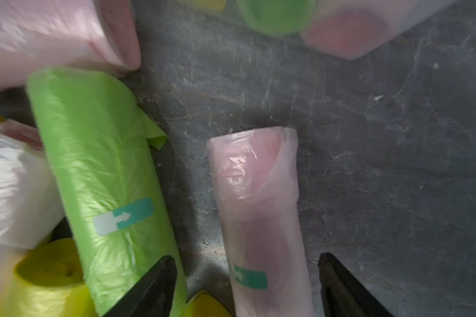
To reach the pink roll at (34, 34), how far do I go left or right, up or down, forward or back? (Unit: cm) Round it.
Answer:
Left 11 centimetres, up 10 centimetres, forward 5 centimetres.
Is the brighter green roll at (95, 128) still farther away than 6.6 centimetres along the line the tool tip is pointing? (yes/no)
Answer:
No.
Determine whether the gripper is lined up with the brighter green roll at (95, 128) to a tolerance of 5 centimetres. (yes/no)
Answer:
No.
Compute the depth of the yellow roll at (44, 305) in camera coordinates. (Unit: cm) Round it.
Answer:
Roughly 10 centimetres.
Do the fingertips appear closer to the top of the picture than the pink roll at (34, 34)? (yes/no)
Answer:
No.
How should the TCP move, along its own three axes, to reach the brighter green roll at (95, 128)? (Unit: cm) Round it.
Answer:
Left 8 centimetres, up 6 centimetres, forward 3 centimetres.
